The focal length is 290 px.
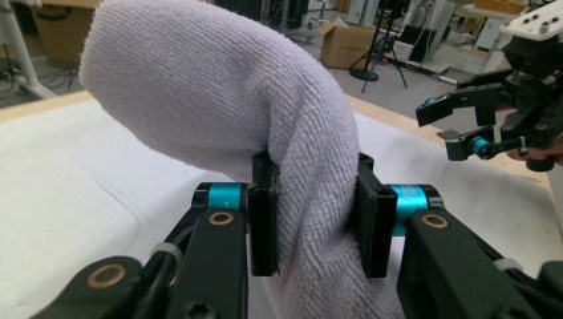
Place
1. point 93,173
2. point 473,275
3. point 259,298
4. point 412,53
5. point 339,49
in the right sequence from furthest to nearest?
point 412,53, point 339,49, point 93,173, point 259,298, point 473,275

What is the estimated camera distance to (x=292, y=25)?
12.551ft

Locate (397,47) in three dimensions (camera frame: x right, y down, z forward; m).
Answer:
(1.189, -1.152, 2.945)

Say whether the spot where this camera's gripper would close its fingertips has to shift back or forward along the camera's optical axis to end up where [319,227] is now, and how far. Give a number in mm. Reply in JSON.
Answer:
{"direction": "back", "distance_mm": 32}

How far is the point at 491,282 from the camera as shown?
51 mm

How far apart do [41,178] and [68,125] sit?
8.8 centimetres

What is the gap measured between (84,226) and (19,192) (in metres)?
0.068

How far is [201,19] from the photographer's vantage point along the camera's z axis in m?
0.089

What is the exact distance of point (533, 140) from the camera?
0.245 meters

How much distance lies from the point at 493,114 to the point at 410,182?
0.369 feet

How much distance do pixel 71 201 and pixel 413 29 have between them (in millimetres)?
3404

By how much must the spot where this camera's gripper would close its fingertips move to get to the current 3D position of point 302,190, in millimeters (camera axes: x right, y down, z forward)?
(-4, 2, -30)

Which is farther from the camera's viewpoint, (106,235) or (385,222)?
(106,235)

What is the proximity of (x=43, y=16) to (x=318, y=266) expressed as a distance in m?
2.373

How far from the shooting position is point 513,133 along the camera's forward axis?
0.251 metres

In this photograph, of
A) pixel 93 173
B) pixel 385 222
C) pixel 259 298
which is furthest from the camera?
pixel 93 173

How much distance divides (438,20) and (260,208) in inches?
141.08

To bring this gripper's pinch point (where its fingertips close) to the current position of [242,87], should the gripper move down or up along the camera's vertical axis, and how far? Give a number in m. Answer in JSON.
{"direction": "up", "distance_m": 0.030}

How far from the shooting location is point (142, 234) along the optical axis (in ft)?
0.681

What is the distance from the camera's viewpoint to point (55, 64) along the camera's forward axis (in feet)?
6.266

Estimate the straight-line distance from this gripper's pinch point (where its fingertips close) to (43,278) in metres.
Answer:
0.176

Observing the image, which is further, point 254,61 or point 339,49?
point 339,49

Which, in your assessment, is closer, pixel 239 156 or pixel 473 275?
pixel 473 275

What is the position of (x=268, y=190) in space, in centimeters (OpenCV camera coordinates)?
(-0.3, 0.8, 7.5)

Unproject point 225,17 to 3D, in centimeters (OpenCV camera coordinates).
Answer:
(-1.8, -4.4, 9.0)

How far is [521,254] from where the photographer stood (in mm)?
246

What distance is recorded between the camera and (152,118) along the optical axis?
9.8cm
